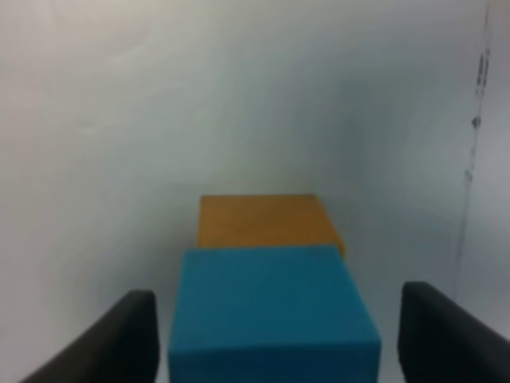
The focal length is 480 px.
[request] Vertical offset of the orange cube seen at (267,219) w.r.t. gripper axis, end-effector frame.
[reply] 0.3 inches up
[request] In the direction the gripper is pointing, how far off is the orange cube seen at (267,219)?
Options: 1.7 inches | 0.8 inches
[reply] 1.7 inches
